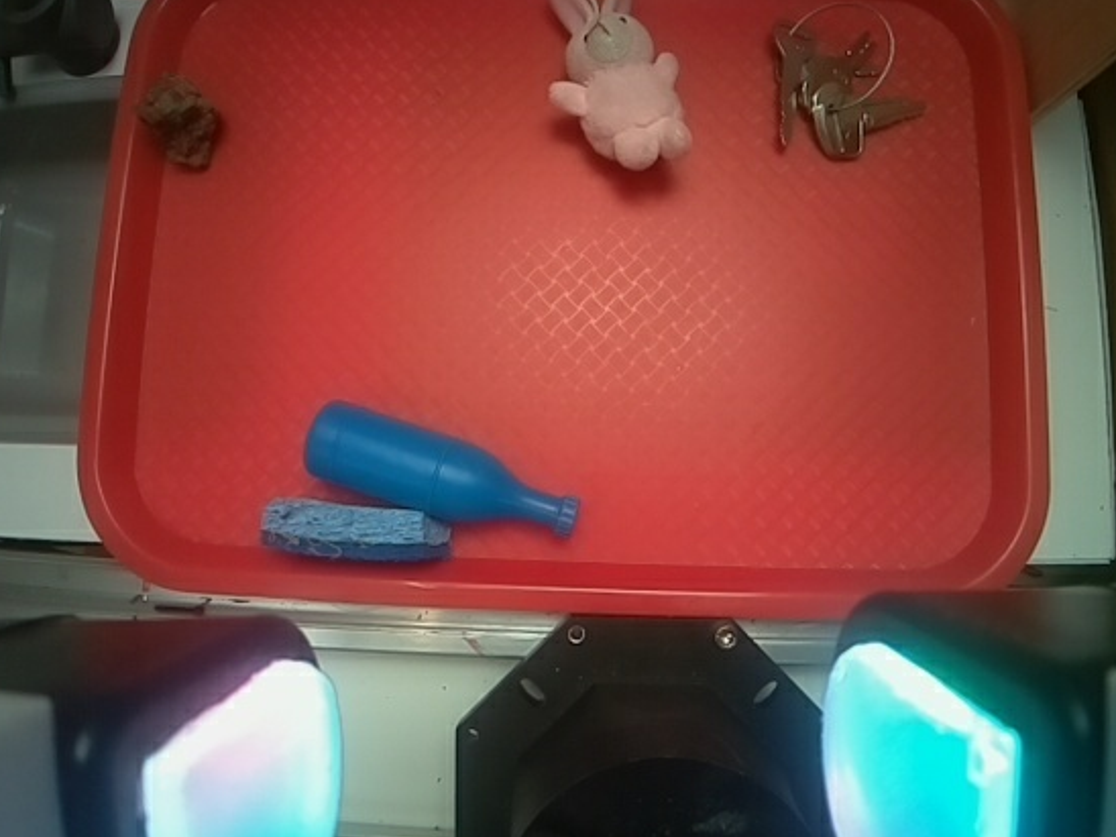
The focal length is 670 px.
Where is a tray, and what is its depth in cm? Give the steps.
Location: (795, 357)
Edge pixels: (98, 261), (1039, 282)
Apparent size = √((1039 − 98)² + (282 − 261)²) = 941 px
Actual size ≈ 43.3 cm
Distance from the camera = focal length × actual size ÷ apparent size = 670 × 43.3 ÷ 941 = 30.8 cm
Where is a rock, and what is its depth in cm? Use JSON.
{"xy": [182, 121], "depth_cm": 29.1}
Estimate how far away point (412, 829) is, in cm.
29.3
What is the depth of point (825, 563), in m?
0.30
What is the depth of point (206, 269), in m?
0.31
